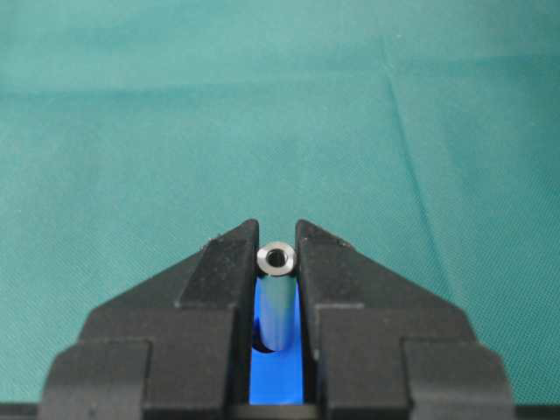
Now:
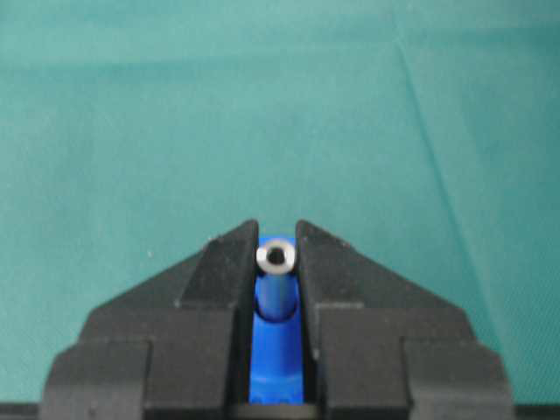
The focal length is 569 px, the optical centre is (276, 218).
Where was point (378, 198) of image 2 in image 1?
[364, 223]
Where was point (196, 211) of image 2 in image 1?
[195, 235]
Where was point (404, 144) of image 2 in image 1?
[390, 172]
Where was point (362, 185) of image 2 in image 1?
[350, 212]
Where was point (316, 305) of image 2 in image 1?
on the gripper
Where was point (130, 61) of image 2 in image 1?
[133, 89]
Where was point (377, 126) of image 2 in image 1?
[365, 154]
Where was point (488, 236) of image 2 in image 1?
[466, 261]
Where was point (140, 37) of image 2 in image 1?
[142, 64]
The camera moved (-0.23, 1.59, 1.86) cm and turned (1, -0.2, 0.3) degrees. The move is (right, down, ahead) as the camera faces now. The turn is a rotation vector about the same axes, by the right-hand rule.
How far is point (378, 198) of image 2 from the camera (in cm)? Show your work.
Same point in image 1: (364, 223)
Lens distortion: small
Corrected for the turn = (364, 223) rotated by (-1, 0.2, -0.3) degrees = (366, 232)
Disparity in y = 232 - 198 = 34 px
Pixels from centre = 232 - 218 = 14 px
Depth = (focal length × move down - pixels from centre × move ahead) / disparity = (569 × 1.59 - 14 × 1.86) / 34 = (904.71 - 26.04) / 34 = 878.67 / 34 = 25.8 cm
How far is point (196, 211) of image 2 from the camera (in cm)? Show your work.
Same point in image 1: (195, 235)
Lens distortion: small
Corrected for the turn = (195, 235) rotated by (-1, 0.2, -0.3) degrees = (197, 245)
Disparity in y = 245 - 211 = 34 px
Pixels from centre = 245 - 218 = 27 px
Depth = (focal length × move down - pixels from centre × move ahead) / disparity = (569 × 1.59 - 27 × 1.86) / 34 = (904.71 - 50.22) / 34 = 854.49 / 34 = 25.1 cm
